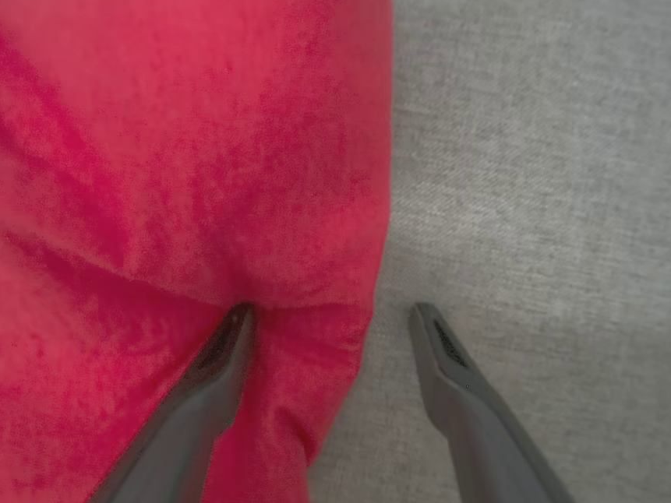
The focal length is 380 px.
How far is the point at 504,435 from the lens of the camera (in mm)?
67

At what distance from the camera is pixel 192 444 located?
6.8cm

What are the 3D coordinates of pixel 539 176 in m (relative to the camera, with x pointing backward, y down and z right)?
(-0.093, -0.018, 0.049)

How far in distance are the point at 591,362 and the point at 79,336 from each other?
12.9cm

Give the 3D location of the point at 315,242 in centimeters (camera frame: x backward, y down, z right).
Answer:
(-9.2, -0.2, -0.5)

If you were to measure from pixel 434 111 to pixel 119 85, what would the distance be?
7.8 centimetres

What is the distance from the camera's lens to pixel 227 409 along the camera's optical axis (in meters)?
0.08

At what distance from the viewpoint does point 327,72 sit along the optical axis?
90 millimetres

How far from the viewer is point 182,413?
0.232 feet

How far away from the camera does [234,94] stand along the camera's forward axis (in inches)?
3.62

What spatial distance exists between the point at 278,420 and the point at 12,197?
8.9 cm

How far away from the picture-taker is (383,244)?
93mm

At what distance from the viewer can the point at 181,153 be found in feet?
0.31

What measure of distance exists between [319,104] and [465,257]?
50mm

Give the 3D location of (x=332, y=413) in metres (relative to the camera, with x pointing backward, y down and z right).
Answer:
(-0.096, 0.040, -0.001)

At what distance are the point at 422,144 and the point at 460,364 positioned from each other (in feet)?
0.17

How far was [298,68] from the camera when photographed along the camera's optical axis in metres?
0.09

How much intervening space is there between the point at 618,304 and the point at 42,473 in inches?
6.10
